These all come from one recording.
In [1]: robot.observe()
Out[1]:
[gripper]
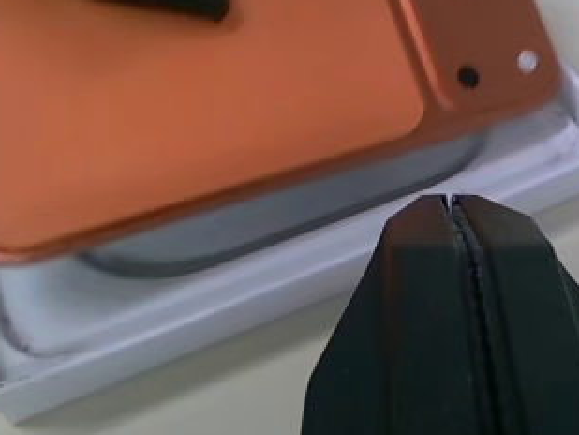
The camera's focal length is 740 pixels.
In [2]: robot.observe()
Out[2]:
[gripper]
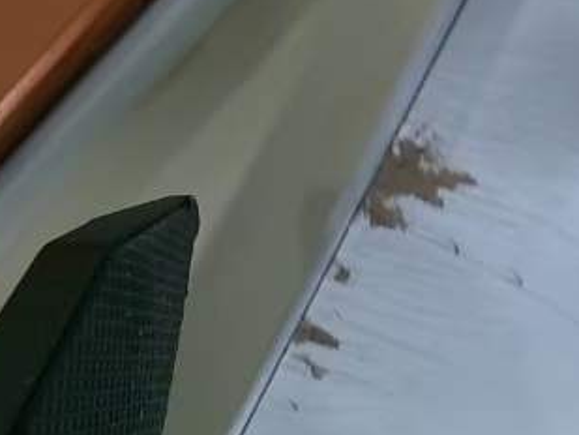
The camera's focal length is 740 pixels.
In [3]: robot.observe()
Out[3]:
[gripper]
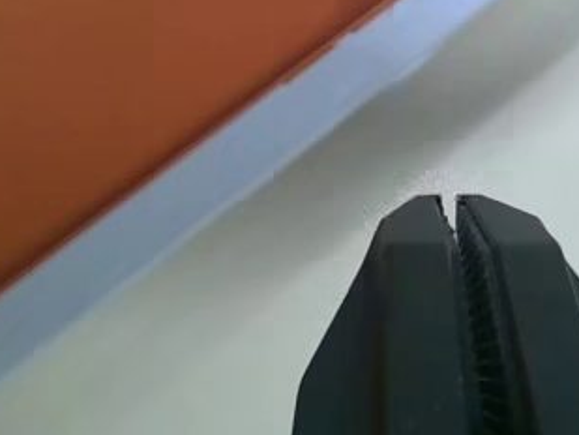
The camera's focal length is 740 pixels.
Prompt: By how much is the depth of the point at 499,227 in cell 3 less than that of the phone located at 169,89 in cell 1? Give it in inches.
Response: 3.5 inches

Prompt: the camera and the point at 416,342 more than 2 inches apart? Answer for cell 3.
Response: Yes

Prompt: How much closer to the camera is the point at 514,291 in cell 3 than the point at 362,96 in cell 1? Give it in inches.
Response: 4.4 inches

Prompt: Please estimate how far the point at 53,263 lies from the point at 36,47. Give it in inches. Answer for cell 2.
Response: Roughly 1.5 inches

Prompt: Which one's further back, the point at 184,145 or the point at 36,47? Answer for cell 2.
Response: The point at 184,145

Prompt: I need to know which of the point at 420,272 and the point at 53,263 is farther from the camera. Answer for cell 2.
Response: The point at 420,272

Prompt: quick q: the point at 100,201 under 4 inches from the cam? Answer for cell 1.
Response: No

